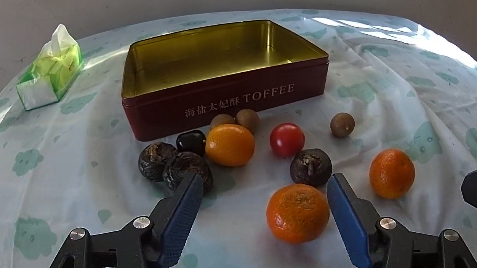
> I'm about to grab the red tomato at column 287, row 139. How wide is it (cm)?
3.0cm
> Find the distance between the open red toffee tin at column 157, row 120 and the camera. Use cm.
20.8cm
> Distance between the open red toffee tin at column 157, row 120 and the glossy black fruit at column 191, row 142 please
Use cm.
4.9cm
